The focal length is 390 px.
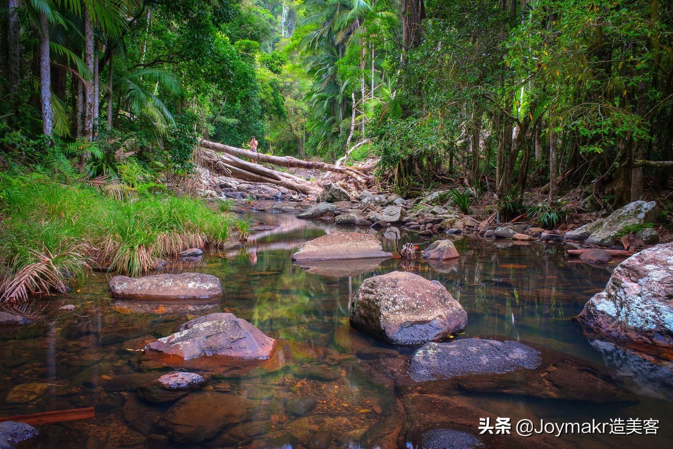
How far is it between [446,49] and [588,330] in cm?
766

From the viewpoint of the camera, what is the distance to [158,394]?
2.45 m

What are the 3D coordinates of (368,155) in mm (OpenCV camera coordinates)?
(1635, -3521, 20000)

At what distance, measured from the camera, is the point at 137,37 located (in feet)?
37.5

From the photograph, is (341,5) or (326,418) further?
(341,5)

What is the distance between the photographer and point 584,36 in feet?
19.9

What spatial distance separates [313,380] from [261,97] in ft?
80.3

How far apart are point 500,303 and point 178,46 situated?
1123 cm

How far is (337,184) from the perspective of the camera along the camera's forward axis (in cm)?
1719

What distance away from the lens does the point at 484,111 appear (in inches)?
408

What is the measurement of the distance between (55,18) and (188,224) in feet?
17.5

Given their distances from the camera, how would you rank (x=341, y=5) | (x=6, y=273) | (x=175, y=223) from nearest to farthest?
1. (x=6, y=273)
2. (x=175, y=223)
3. (x=341, y=5)

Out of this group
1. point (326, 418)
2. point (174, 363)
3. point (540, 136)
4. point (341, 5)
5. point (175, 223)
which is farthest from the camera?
point (341, 5)

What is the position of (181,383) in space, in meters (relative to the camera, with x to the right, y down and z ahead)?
(-1.01, 1.04, 2.55)

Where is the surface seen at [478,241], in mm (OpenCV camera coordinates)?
(3336, 400, 9180)

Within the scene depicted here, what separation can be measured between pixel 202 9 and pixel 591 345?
432 inches

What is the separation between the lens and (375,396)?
253 centimetres

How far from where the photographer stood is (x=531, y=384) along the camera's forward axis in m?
2.62

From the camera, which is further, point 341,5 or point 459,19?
point 341,5

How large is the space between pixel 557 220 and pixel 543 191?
5.47ft

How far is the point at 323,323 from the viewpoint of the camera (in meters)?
3.84

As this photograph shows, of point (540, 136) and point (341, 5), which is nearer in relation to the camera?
point (540, 136)

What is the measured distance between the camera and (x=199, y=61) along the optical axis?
35.0ft
